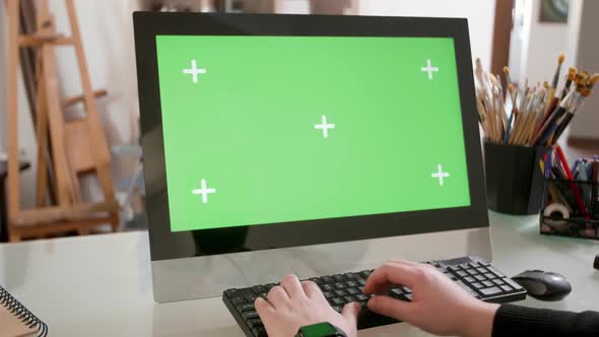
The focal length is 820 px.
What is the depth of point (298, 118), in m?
1.18
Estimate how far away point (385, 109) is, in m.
1.22
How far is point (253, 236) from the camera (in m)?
1.14
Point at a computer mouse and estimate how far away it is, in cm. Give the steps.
Position in the image: (543, 284)
Edges: (512, 277), (571, 290)
Apparent span = √((571 − 512)² + (290 − 277)²) = 60 px
Physical span ≈ 8.5 cm
Depth = focal length × physical span / apparent span = 820 × 8.5 / 60 = 116.2 cm
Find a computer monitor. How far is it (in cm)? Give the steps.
Position in the image: (305, 146)
Edges: (143, 152), (478, 137)
Apparent span = √((478 − 143)² + (152 − 137)²) = 335 px
Physical span ≈ 48.1 cm
Depth = focal length × physical span / apparent span = 820 × 48.1 / 335 = 117.7 cm
